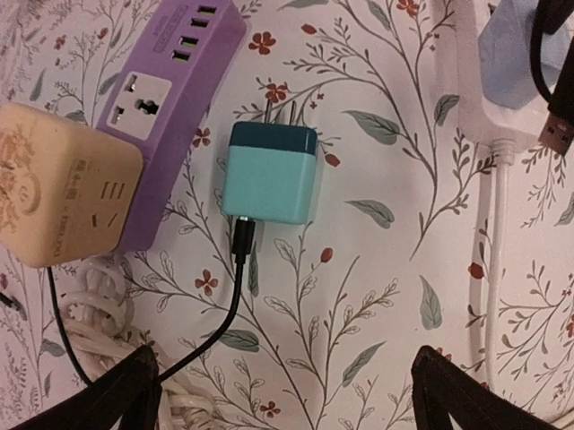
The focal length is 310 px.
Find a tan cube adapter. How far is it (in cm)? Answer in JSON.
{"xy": [70, 176], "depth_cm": 9.0}
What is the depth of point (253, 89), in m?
0.166
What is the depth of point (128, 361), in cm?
7.8
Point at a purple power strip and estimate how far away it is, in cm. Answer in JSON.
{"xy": [186, 47], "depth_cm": 14.1}
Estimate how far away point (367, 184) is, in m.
0.154
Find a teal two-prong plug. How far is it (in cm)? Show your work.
Location: (272, 161)
Endpoints: (265, 221), (276, 124)
Apparent size = sqrt((276 - 265)**2 + (221 - 124)**2) = 98 px
True size ~ 4.5 cm
Distance = focal length * true size / apparent size = 310 * 4.5 / 98 = 14.2 cm
